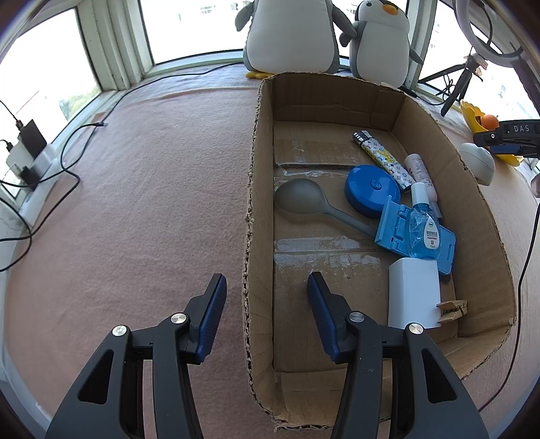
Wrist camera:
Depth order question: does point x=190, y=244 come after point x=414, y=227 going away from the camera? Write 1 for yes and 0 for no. 1
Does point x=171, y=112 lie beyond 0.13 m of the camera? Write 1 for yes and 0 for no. 1
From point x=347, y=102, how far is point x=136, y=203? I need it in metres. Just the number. 0.249
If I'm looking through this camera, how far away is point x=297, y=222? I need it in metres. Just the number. 0.154
